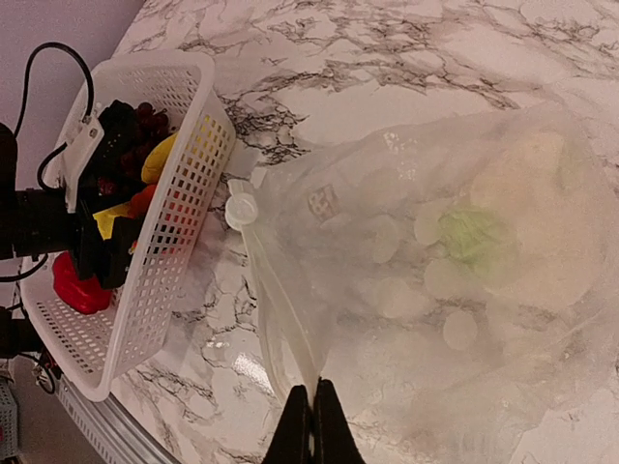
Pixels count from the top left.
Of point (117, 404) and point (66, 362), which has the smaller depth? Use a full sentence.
Comparing how far point (117, 404) and point (66, 362) are from the camera, the nearer is point (66, 362).

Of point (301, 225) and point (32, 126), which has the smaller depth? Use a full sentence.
Comparing how far point (301, 225) and point (32, 126) are from the camera, the nearer is point (301, 225).

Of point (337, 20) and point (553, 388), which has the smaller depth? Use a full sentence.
Comparing how far point (337, 20) and point (553, 388) are from the camera, the nearer is point (553, 388).

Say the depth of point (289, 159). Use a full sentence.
By my estimate, point (289, 159) is 0.325m from the camera.

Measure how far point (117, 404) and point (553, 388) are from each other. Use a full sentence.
Point (117, 404) and point (553, 388) are 0.510m apart.

